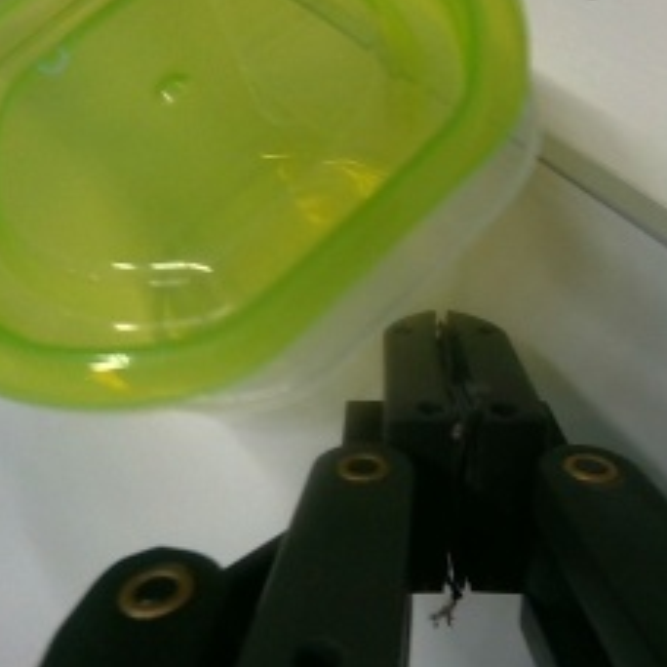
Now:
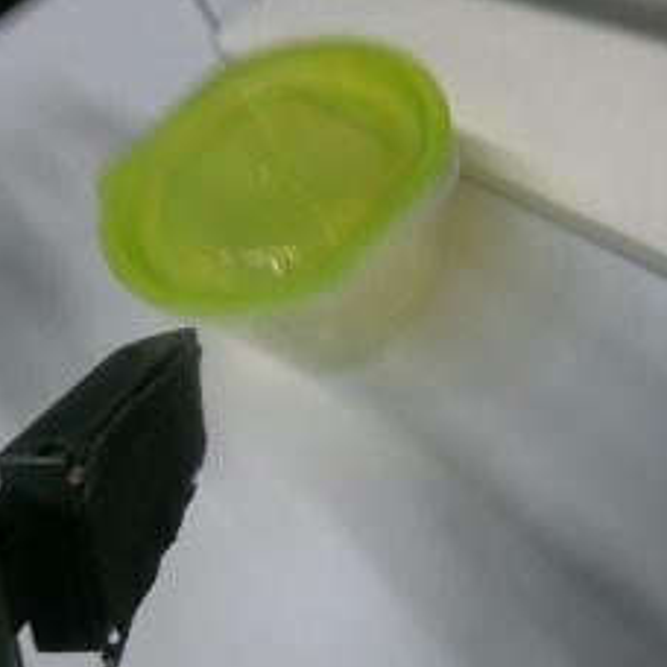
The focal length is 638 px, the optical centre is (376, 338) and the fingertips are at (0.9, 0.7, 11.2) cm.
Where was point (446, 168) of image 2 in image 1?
[515, 143]
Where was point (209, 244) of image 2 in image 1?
[84, 248]
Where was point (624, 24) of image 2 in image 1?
out of view
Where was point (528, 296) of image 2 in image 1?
[590, 345]
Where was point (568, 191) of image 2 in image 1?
out of view
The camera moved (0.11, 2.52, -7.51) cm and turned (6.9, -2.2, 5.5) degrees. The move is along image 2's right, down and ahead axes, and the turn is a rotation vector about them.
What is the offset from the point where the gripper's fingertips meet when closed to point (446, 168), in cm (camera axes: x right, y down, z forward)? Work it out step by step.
Match in image 1: (515, 143)
Lens distortion: small
With the camera's turn undone = (515, 143) rotated by (-6.9, 2.2, -5.5) degrees = (521, 210)
Parallax in x = 521 − 446 = 75 px
Pixels from centre = 521 − 376 = 145 px
Depth = (focal length × move right − pixels from centre × move ahead) ÷ parallax = (638 × 0.11 − 145 × (-7.51)) ÷ 75 = (70.18 − (-1088.95)) ÷ 75 = 1159.13 ÷ 75 = 15.5 cm
Right of the camera = (x − centre x) × depth ÷ focal length = (446 − 376) × 15.5 ÷ 638 = 1.7 cm
Down from the camera = (y − centre y) × depth ÷ focal length = (168 − 338) × 15.5 ÷ 638 = -4.1 cm
Offset = (right, down, depth) − fingertips = (1.7, -4.1, 15.5) − (0.9, 0.7, 11.2) = (0.8, -4.8, 4.3) cm
Between the fingers? no
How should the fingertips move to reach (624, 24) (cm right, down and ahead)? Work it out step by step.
Match in image 1: out of view, so can't triangulate
Depth ≈ 23.2 cm
Right of the camera = (x − centre x) × depth ÷ focal length = (624 − 376) × 23.2 ÷ 638 = 9.0 cm
Down from the camera = (y − centre y) × depth ÷ focal length = (24 − 338) × 23.2 ÷ 638 = -11.4 cm
Offset = (right, down, depth) − fingertips = (9.0, -11.4, 23.2) − (0.9, 0.7, 11.2) = (8.1, -12.1, 12.0) cm
Between the fingers? no
